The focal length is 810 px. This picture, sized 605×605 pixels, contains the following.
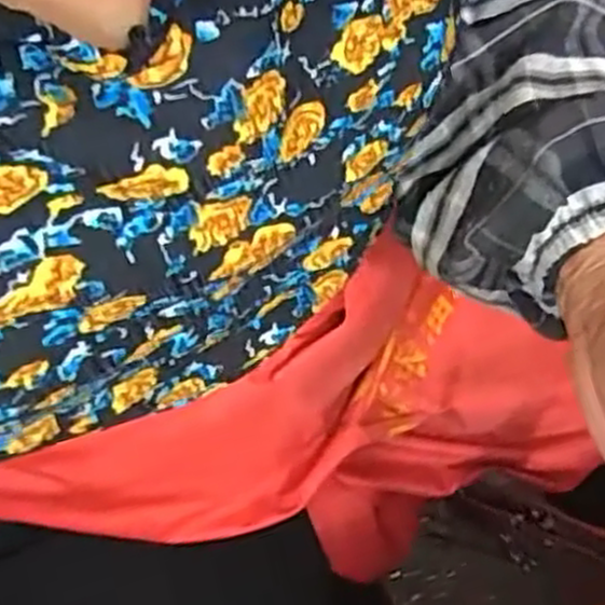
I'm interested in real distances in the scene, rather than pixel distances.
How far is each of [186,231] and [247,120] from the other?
41mm

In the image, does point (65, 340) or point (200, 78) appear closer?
point (200, 78)

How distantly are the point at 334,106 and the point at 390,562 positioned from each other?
0.443 metres

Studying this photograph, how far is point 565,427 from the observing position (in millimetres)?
497

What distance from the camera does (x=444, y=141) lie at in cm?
34.0

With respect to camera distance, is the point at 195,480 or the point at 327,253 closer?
the point at 327,253

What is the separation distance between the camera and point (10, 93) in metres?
0.191

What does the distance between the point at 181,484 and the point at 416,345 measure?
6.20 inches

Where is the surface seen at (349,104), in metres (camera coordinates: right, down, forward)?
(0.015, -0.062, 0.255)

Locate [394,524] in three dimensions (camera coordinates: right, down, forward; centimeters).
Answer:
(6.8, 16.1, 58.9)

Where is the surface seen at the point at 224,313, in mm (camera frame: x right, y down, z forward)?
(-28, 4, 319)

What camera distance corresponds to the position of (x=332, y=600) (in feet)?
1.627

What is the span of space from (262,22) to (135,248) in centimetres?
7.3

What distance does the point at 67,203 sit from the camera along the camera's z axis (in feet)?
0.732

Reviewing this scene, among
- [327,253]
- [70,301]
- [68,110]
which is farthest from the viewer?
[327,253]

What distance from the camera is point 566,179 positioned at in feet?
0.877

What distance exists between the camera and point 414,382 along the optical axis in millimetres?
470

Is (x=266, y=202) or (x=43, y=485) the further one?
(x=43, y=485)

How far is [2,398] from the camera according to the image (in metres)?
0.249

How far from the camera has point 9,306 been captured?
0.733 ft

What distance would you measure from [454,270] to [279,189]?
3.23 inches

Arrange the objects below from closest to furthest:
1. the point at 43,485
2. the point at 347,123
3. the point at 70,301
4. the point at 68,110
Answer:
the point at 68,110 → the point at 70,301 → the point at 347,123 → the point at 43,485

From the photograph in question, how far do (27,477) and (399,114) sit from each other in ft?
0.746
